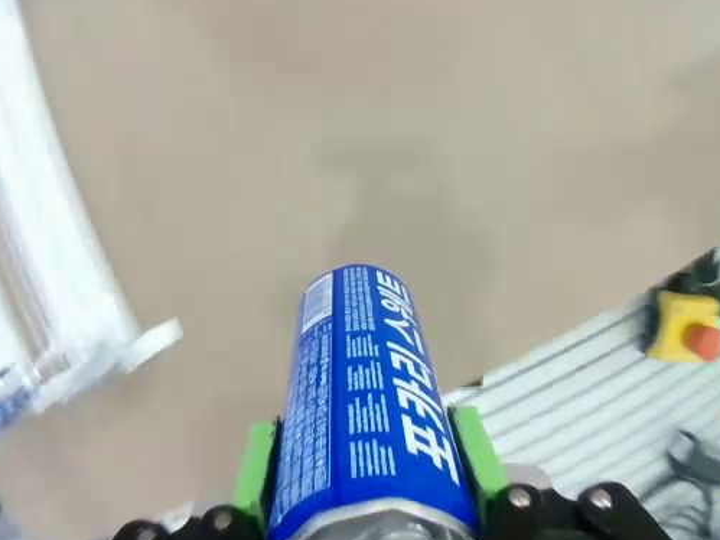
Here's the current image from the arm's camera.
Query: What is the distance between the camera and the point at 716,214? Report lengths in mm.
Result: Roughly 407 mm from the viewpoint.
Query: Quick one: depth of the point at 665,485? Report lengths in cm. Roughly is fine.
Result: Looks like 60 cm.
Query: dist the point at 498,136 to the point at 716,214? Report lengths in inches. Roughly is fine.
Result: roughly 9 in
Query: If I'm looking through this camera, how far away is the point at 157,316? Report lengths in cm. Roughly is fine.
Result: Somewhere near 41 cm.
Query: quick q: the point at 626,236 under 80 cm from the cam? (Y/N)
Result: Y.
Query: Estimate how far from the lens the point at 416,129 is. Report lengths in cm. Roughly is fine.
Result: I'd estimate 39 cm.
